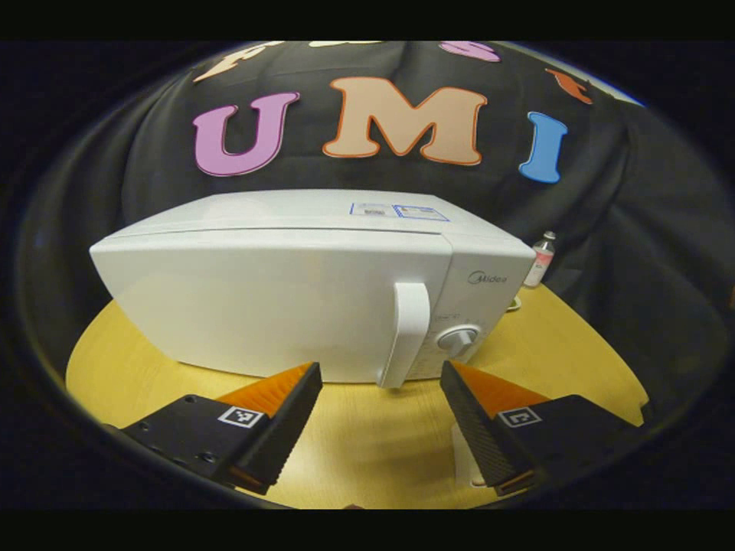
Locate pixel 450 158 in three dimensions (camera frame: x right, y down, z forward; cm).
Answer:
(17.9, -29.6, 45.8)

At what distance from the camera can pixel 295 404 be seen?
3.98 inches

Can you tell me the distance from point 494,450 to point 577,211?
74.8cm

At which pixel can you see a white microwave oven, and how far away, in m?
(274,298), 0.173 m

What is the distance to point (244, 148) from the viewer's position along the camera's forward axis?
0.44 meters

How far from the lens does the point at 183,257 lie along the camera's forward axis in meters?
0.15

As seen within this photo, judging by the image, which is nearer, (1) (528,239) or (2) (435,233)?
(2) (435,233)

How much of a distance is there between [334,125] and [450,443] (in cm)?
62.9

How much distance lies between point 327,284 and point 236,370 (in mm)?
197

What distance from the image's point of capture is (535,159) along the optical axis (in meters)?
0.44

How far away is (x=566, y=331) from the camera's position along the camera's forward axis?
372mm

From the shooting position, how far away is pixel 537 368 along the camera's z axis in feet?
0.97

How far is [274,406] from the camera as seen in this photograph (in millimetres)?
92

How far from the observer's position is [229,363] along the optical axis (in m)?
0.23

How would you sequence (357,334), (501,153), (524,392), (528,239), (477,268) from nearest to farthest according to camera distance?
(524,392), (477,268), (357,334), (501,153), (528,239)

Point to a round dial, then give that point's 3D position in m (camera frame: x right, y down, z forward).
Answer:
[458,339], at (0.082, 0.066, 0.203)

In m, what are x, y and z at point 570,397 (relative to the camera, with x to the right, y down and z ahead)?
(0.090, 0.063, 0.067)

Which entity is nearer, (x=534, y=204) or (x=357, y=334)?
(x=357, y=334)

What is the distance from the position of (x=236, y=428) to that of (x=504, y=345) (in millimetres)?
404
